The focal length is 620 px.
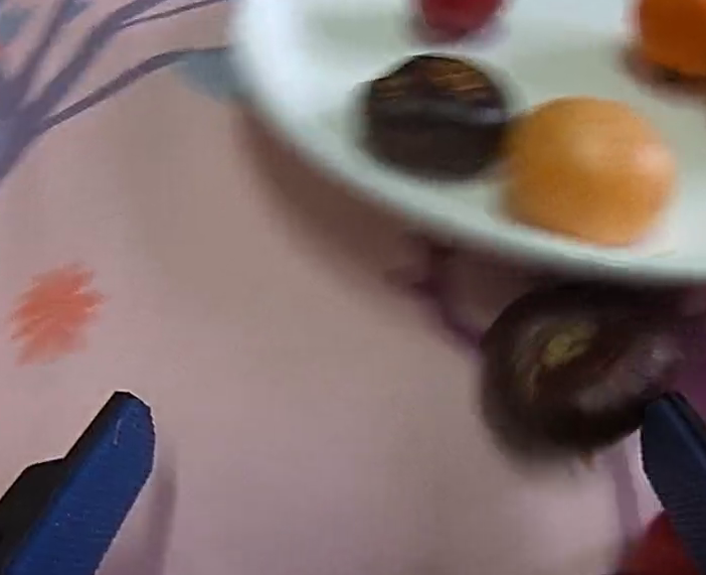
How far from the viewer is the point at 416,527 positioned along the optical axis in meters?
0.125

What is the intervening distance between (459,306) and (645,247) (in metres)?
0.052

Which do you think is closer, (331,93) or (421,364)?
(421,364)

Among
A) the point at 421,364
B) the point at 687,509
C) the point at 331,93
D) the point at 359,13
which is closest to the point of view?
the point at 687,509

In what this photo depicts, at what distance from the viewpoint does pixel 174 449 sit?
14.2cm

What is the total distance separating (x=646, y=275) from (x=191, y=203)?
0.438 ft

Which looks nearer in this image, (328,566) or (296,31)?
(328,566)

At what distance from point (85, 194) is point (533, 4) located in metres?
0.192

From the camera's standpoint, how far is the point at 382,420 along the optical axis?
0.462 feet

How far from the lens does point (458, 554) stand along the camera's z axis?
12.1cm

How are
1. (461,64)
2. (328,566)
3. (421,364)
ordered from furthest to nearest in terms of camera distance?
(461,64), (421,364), (328,566)

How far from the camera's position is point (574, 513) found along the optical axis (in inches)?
4.81

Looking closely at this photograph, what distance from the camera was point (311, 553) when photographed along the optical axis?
0.125 m

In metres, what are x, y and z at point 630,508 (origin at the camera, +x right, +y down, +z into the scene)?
(0.060, 0.050, 0.121)

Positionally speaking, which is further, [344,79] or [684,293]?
[344,79]

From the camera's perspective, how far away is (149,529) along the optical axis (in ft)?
0.427

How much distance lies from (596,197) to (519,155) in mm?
21

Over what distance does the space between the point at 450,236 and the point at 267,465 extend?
6.6 centimetres

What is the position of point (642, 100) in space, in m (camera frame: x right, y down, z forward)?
(0.100, -0.064, 0.191)

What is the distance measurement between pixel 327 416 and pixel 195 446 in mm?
33

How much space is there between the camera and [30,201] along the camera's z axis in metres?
0.199

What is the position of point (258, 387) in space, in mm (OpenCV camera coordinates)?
(-23, 24, 149)

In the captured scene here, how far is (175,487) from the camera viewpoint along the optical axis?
0.446ft
